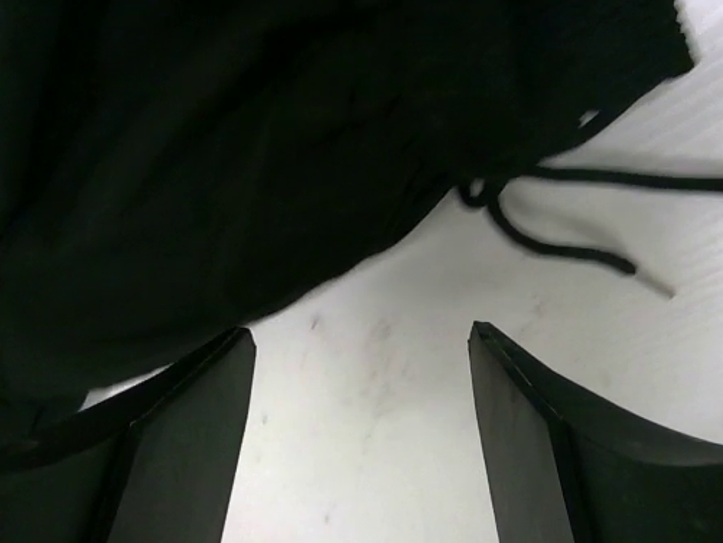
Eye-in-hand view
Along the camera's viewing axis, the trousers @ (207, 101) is 19.0 cm out.
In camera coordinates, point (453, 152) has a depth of 18.1 cm.
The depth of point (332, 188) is 19.4 cm.
